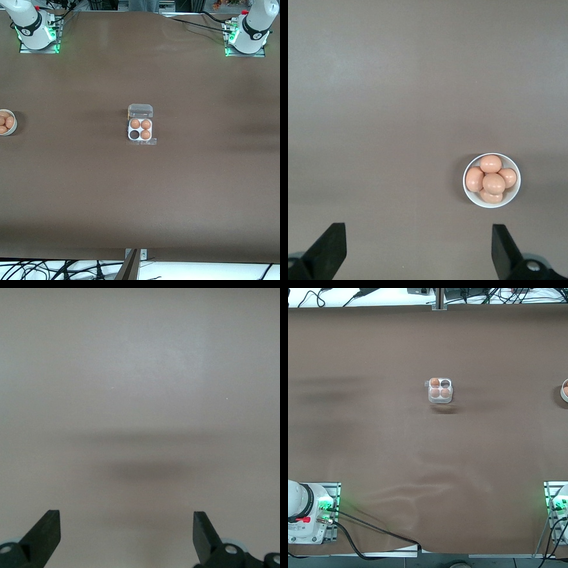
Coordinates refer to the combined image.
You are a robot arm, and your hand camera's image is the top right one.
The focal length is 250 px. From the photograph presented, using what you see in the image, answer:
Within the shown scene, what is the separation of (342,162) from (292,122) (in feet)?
0.469

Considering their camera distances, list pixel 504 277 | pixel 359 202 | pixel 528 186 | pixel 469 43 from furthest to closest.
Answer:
pixel 359 202
pixel 528 186
pixel 469 43
pixel 504 277

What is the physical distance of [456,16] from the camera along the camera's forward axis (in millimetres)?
503

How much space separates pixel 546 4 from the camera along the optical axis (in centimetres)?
48.6

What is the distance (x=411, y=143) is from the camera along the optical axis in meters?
0.554

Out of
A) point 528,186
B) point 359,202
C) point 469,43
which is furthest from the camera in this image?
point 359,202

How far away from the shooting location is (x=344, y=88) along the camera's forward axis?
544 mm

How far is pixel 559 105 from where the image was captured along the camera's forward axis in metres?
0.517

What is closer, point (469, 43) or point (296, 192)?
point (469, 43)

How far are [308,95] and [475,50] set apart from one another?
37.4 centimetres

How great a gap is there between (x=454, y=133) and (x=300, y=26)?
1.300ft

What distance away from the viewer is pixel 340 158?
57.2cm

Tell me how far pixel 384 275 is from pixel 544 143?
493 millimetres

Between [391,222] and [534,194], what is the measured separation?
33.5cm

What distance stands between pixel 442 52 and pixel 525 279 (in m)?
0.484

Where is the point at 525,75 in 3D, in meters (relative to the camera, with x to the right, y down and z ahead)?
(0.205, -0.135, 0.512)

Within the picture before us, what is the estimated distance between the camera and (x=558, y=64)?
50.3 centimetres

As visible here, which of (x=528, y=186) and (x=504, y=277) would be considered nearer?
(x=504, y=277)

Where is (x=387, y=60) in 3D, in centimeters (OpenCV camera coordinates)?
(-8.4, -16.7, 52.8)

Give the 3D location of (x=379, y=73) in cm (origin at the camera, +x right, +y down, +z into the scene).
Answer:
(-10.2, -14.3, 53.3)

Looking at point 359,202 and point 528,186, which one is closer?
point 528,186

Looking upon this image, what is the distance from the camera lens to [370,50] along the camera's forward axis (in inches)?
20.72

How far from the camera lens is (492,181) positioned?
1.568 feet
